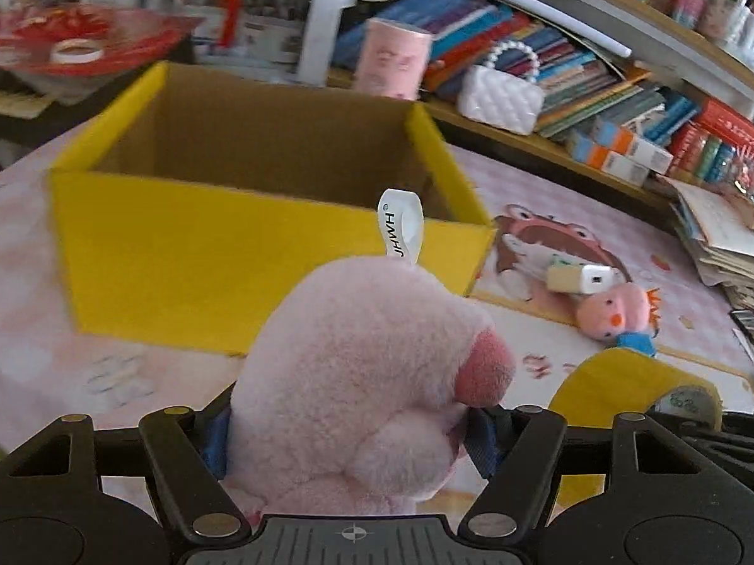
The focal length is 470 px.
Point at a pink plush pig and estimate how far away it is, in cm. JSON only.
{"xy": [356, 386], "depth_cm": 10.3}
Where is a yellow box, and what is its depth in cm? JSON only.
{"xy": [237, 162], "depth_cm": 42.6}
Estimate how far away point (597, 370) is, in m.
0.174
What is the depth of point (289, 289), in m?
0.256
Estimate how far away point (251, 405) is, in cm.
10.5
